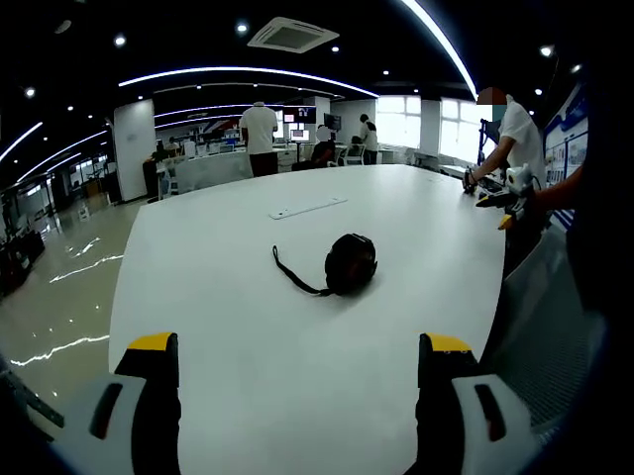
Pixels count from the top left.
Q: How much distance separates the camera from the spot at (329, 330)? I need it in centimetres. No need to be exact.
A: about 27 centimetres
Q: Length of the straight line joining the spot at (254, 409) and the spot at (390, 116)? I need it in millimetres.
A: about 7153 millimetres
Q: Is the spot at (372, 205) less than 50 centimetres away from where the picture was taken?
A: no
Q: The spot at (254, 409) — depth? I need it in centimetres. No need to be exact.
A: about 16 centimetres
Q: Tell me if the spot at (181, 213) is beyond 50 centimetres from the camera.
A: yes
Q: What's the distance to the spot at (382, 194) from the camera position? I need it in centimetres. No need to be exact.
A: about 87 centimetres
